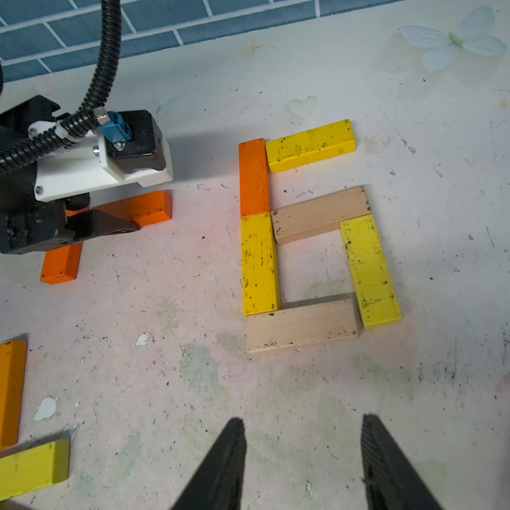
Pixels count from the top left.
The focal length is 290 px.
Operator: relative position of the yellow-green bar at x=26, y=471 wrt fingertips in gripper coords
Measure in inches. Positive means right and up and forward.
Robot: (-8.4, -5.9, 2.8)
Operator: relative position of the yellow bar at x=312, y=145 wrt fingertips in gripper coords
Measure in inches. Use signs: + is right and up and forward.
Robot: (0.6, 2.3, 9.9)
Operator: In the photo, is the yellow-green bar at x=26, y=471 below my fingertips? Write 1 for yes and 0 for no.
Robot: 1
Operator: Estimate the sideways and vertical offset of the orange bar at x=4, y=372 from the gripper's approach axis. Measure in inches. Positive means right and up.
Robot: (-10.7, -4.5)
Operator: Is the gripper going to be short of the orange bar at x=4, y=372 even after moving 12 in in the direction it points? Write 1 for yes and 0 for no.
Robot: 0
